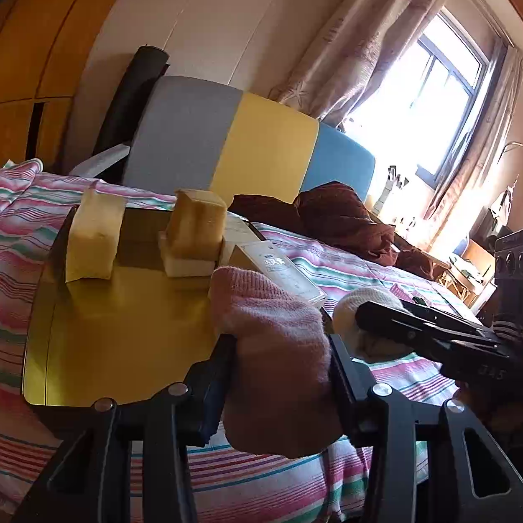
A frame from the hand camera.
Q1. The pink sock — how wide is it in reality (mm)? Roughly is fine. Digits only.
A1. 39

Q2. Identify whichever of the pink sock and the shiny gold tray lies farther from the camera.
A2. shiny gold tray

